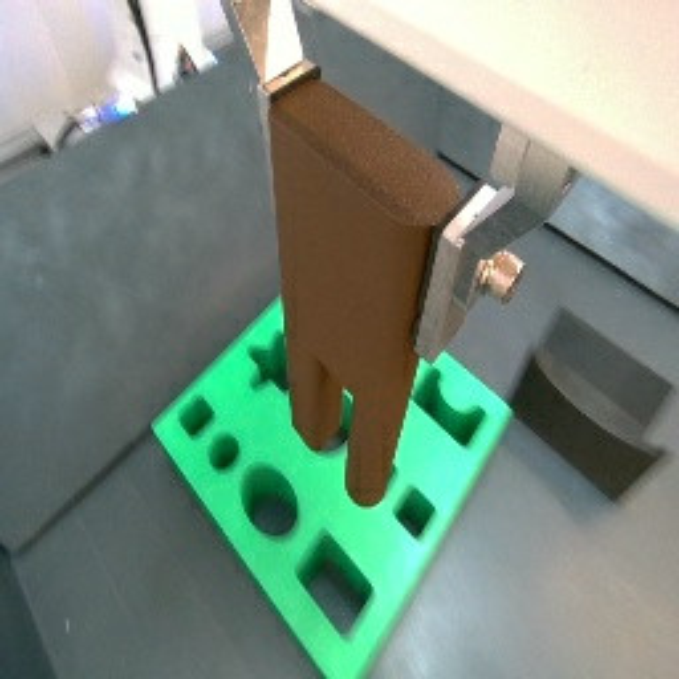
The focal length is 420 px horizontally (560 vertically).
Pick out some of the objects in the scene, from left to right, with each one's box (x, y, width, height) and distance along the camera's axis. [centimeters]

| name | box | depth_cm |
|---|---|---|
| green shape sorting board | [154, 302, 358, 377] | 35.3 |
| dark gray curved block | [512, 310, 159, 189] | 40.5 |

